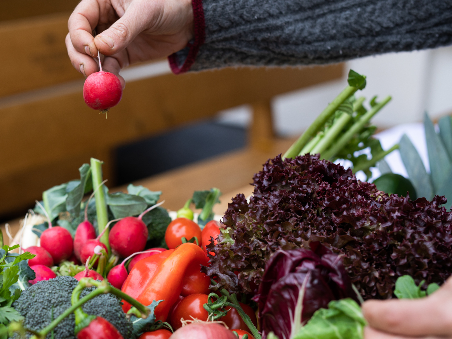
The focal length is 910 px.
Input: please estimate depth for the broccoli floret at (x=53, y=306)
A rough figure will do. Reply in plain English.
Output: Somewhere near 0.88 m.
